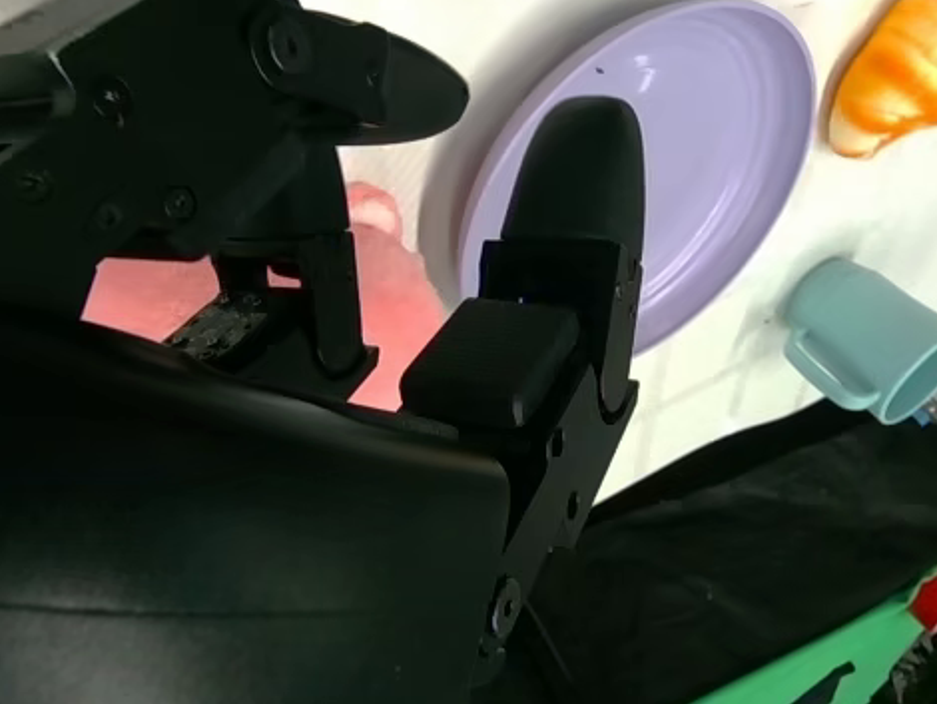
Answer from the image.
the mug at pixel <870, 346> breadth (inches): 4.3
